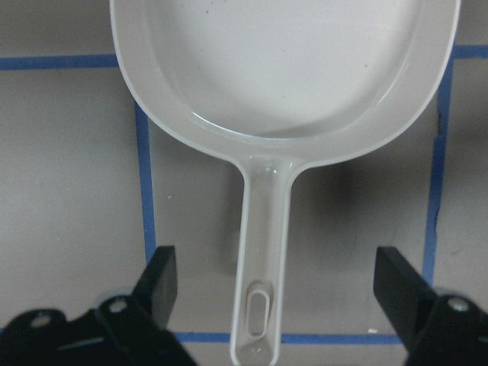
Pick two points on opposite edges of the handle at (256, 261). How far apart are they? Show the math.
Actual span: about 3.2 cm
Edge pixels: (238, 260), (284, 263)
Apparent span = sqrt((284 - 238)^2 + (263 - 260)^2) = 46 px
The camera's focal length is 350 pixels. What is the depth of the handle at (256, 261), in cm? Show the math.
Depth = focal length * actual span / apparent span = 350 * 3.2 / 46 = 24.3 cm
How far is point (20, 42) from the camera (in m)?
0.285
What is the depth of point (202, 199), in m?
0.294
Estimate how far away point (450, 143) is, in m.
0.284
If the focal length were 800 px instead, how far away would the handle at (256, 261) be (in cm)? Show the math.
Depth = focal length * actual span / apparent span = 800 * 3.2 / 46 = 55.7 cm
